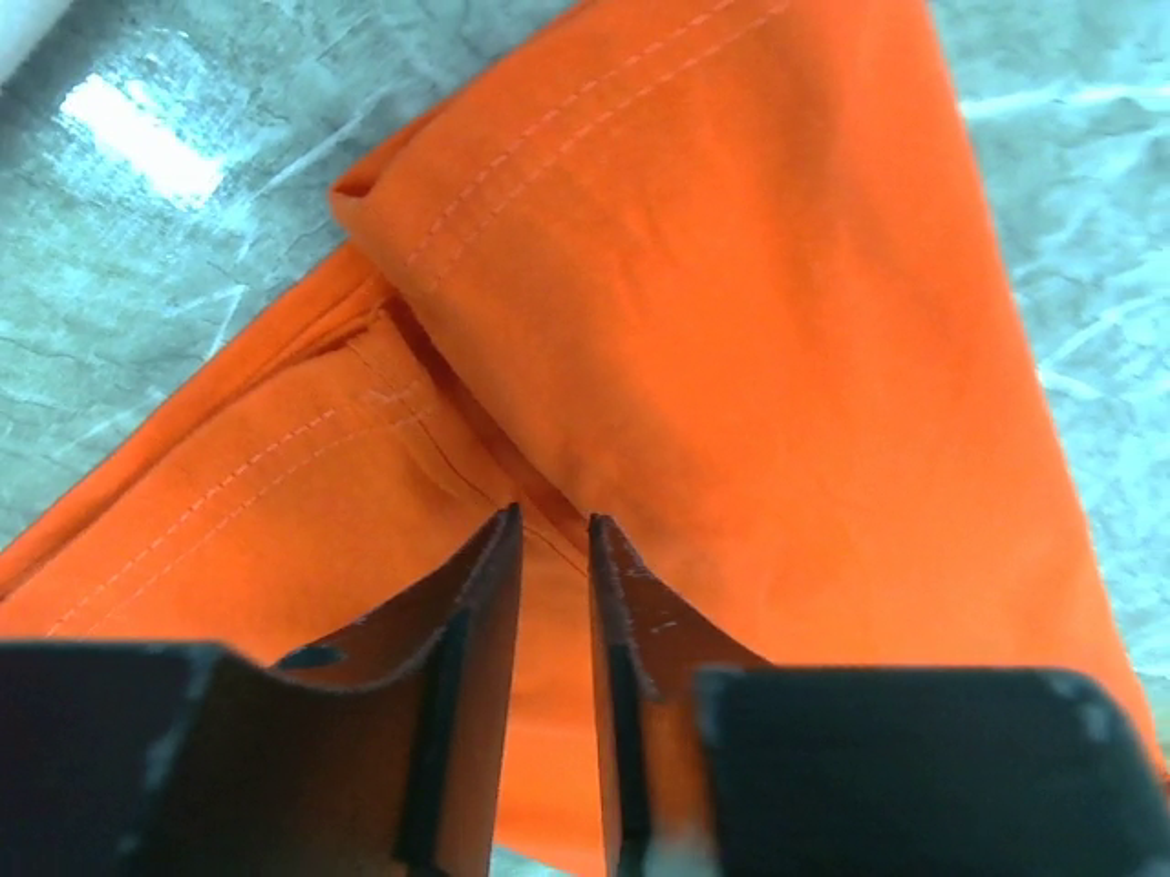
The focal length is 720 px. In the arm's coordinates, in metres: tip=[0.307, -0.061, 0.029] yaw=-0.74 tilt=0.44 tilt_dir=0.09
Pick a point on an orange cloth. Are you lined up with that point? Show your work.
Orange cloth: pixel (671, 282)
Where the gripper would land: (537, 489)
Offset right in the image ≈ 0.030 m
Offset up in the image ≈ 0.045 m
Image right, in the arm's axes = (cos(yaw), sin(yaw)) = (cos(-0.74), sin(-0.74)) = (0.738, -0.674)
Image up, in the arm's axes = (-sin(yaw), cos(yaw)) = (0.674, 0.738)
Move = offset right × image right + offset up × image up = 0.030 × (0.738, -0.674) + 0.045 × (0.674, 0.738) = (0.052, 0.013) m
Goal = tip + move = (0.307, -0.061) + (0.052, 0.013) = (0.359, -0.048) m
Length of the move = √(0.052² + 0.013²) = 0.054 m
Lined up (within 0.02 m)? 0.054 ≥ 0.02, so no
